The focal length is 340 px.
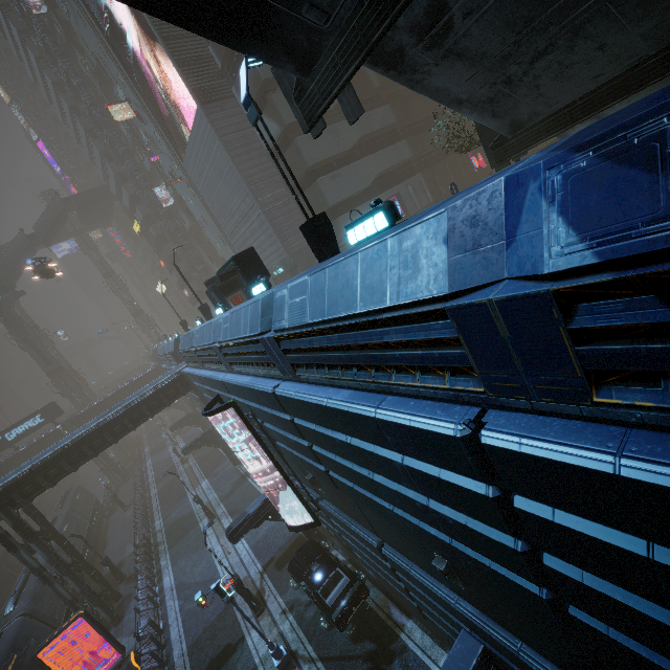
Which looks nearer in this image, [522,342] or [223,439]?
[522,342]

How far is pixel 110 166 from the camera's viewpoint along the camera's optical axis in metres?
44.2

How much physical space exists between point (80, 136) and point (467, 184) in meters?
53.0

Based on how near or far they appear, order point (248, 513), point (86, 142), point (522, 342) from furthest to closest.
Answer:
point (86, 142), point (248, 513), point (522, 342)

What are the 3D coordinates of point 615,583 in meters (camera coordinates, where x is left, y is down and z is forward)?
(-2.73, 2.43, 3.27)

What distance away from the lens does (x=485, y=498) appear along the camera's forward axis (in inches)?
162

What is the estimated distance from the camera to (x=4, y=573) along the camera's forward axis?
32281 mm

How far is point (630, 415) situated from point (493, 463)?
1355 mm

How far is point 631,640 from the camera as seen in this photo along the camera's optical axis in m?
3.70

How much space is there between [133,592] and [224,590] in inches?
693

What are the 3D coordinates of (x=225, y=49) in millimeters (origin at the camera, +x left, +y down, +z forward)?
(7598, -19812, 23266)

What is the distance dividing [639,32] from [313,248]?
828cm

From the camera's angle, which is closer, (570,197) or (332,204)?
(570,197)

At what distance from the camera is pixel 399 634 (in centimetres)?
1333

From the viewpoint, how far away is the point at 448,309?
11.2 ft

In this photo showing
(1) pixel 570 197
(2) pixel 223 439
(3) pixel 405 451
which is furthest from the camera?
(2) pixel 223 439

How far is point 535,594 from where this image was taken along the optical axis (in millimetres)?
4570

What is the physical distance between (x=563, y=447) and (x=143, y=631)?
2707 centimetres

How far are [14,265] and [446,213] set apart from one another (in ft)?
208

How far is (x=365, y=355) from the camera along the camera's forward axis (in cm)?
516

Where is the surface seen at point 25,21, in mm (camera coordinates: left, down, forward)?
(36735, -37233, 39781)

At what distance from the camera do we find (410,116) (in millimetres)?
29984

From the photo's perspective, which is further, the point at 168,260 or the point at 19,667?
the point at 168,260
